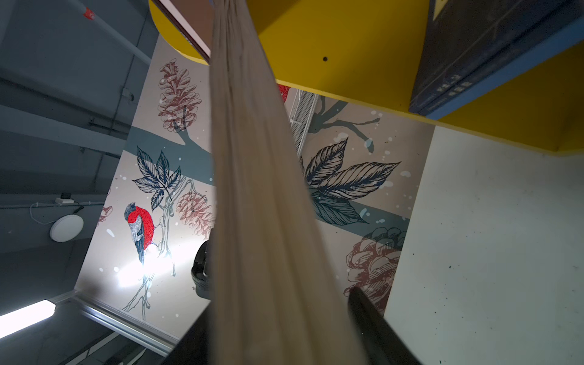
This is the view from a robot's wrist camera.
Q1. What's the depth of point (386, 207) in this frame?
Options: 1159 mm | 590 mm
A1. 590 mm

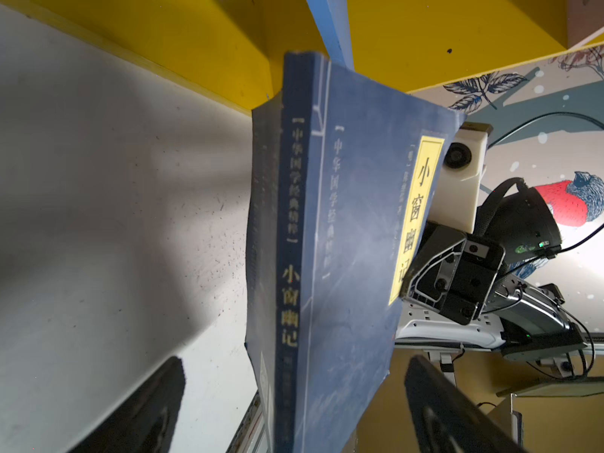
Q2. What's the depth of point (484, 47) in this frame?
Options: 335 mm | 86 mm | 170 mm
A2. 335 mm

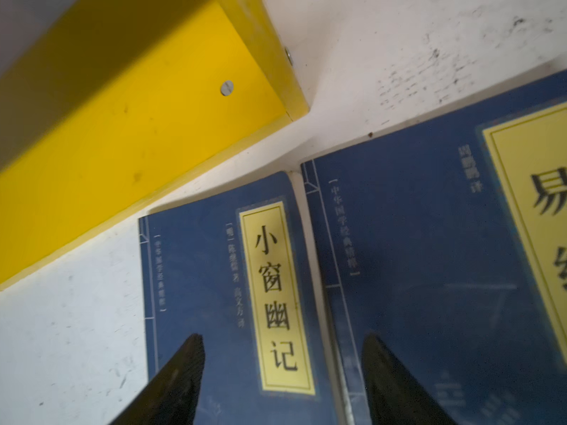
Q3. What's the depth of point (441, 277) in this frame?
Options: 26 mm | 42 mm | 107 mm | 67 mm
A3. 107 mm

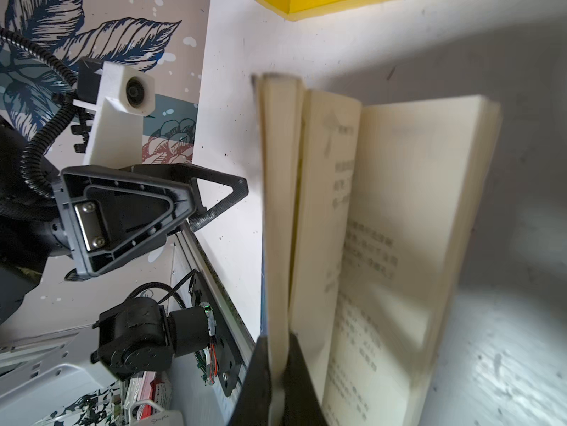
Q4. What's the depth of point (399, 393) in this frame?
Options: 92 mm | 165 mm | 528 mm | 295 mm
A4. 92 mm

